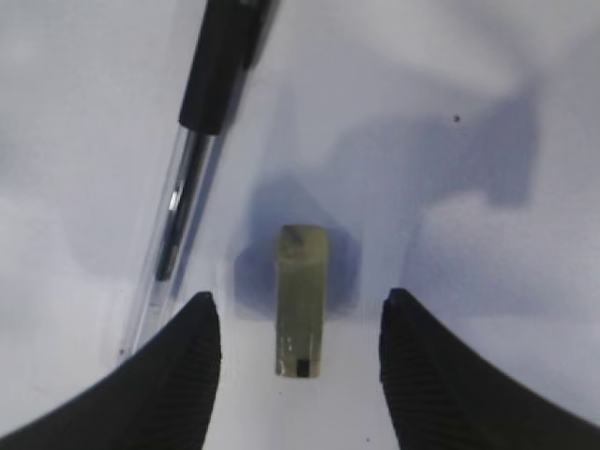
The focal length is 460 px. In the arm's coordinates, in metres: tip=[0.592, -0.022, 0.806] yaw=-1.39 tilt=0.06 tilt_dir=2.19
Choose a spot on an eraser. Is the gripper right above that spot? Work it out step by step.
Eraser: pixel (300, 298)
Going straight down, the gripper lands at: (297, 303)
Gap right in the image ≈ 0.002 m
Gap up in the image ≈ 0.009 m
Image right, in the arm's axes = (cos(yaw), sin(yaw)) = (cos(-1.39), sin(-1.39)) = (0.180, -0.984)
Image up, in the arm's axes = (-sin(yaw), cos(yaw)) = (0.984, 0.180)
Move = gap right × image right + gap up × image up = 0.002 × (0.180, -0.984) + 0.009 × (0.984, 0.180) = (0.009, 0.000) m
New position = tip + move = (0.592, -0.022) + (0.009, 0.000) = (0.601, -0.022) m
Distance to move = √(0.009² + 0.000²) = 0.009 m
Lined up (within 0.02 m)? 0.009 < 0.02, so yes
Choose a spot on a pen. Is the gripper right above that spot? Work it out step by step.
Pen: pixel (192, 169)
Going straight down, the gripper lands at: (297, 303)
Gap right in the image ≈ -0.026 m
Gap up in the image ≈ 0.033 m
Image right, in the arm's axes = (cos(yaw), sin(yaw)) = (cos(-1.39), sin(-1.39)) = (0.180, -0.984)
Image up, in the arm's axes = (-sin(yaw), cos(yaw)) = (0.984, 0.180)
Move = gap right × image right + gap up × image up = -0.026 × (0.180, -0.984) + 0.033 × (0.984, 0.180) = (0.028, 0.032) m
New position = tip + move = (0.592, -0.022) + (0.028, 0.032) = (0.620, 0.010) m
Distance to move = √(0.028² + 0.032²) = 0.043 m
Lined up (within 0.02 m)? 0.043 ≥ 0.02, so no
